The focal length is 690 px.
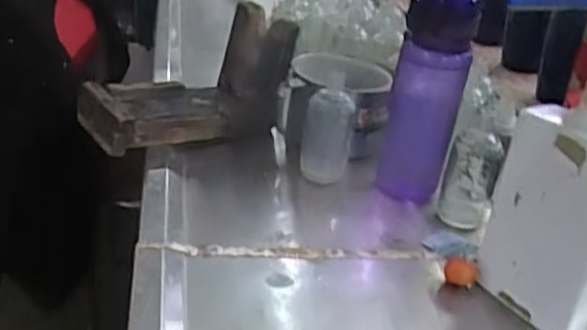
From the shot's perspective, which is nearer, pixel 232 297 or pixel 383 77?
pixel 232 297

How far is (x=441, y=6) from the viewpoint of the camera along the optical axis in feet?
2.384

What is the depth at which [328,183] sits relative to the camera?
0.793m

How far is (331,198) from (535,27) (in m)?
0.600

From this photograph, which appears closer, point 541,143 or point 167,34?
point 541,143

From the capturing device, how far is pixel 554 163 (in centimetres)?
56.8

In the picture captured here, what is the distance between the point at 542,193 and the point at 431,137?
0.203 m

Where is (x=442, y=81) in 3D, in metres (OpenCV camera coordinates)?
(0.158, -0.089, 0.732)

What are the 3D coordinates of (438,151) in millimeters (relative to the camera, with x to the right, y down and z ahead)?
(163, -15, 779)

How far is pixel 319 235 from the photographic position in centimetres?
75.6

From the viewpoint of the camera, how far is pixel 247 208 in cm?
75.5

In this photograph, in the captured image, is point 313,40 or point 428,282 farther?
point 313,40

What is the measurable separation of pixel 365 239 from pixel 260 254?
0.162 m

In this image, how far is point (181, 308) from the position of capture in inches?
24.52

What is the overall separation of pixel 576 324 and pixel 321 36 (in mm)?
697

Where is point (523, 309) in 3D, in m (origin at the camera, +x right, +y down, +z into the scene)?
(0.203, 0.128, 0.609)

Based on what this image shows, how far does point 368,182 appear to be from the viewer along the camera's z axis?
0.829 meters

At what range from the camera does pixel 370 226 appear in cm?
76.4

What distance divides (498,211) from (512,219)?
0.059ft

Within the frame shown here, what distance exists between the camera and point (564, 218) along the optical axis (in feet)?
1.842

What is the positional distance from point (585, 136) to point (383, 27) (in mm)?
652

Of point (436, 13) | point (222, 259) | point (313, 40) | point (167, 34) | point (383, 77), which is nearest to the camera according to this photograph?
point (222, 259)

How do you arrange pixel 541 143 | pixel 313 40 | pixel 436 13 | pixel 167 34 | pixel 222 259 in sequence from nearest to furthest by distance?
pixel 541 143 → pixel 222 259 → pixel 436 13 → pixel 313 40 → pixel 167 34
